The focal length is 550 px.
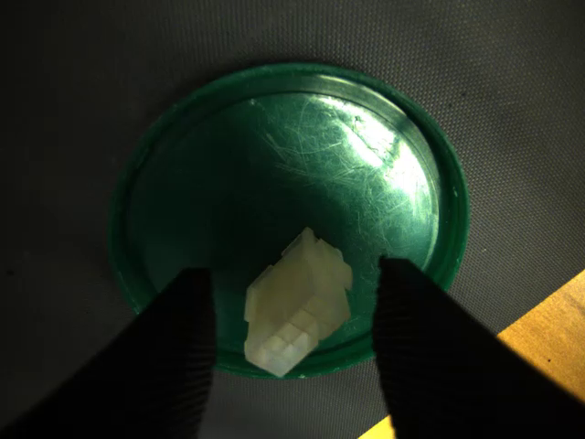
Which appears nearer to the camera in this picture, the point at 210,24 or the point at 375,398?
the point at 210,24

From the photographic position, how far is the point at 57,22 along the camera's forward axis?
120mm

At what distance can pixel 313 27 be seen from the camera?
0.12 m

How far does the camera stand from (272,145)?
0.13 m

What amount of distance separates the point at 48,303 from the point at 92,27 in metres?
0.07

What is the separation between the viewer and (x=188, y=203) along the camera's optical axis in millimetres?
140

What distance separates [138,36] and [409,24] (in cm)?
6.0

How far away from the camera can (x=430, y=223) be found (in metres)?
0.15

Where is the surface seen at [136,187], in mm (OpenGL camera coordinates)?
(-38, 8, -137)

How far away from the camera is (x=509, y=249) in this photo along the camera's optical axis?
155mm

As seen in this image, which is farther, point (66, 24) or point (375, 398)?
point (375, 398)

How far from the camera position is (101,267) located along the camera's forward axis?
0.489 ft

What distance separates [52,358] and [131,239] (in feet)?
0.16

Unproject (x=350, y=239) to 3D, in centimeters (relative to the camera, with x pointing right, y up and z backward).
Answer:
(1.5, -0.5, -14.8)

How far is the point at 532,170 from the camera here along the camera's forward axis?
145 mm

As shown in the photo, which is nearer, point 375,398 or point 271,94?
point 271,94

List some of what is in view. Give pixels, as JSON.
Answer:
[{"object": "white terminal", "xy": [298, 302]}]

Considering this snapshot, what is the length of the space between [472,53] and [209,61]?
6.1cm
